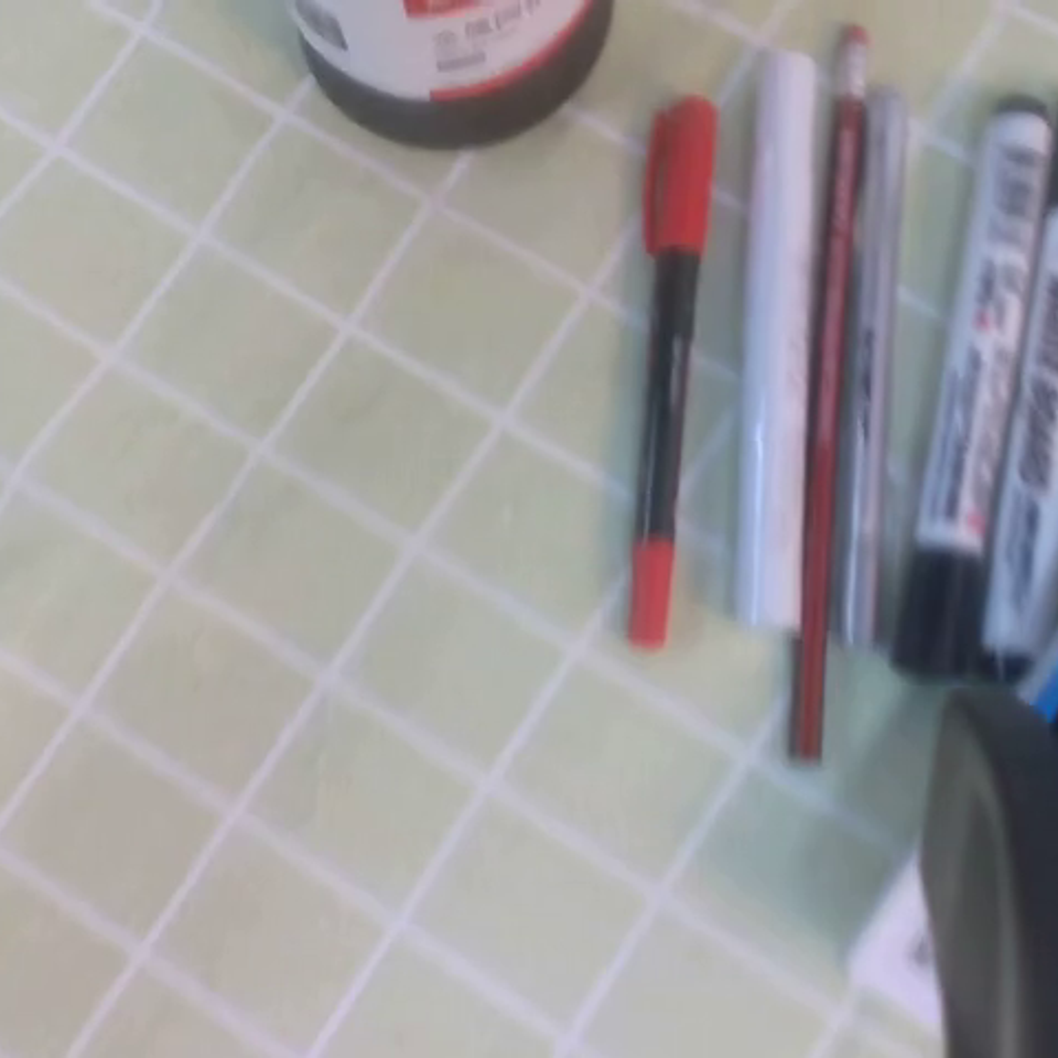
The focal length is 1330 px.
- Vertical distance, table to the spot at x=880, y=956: 2.9 centimetres.
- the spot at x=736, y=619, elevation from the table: 0.0 centimetres.
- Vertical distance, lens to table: 32.2 centimetres.
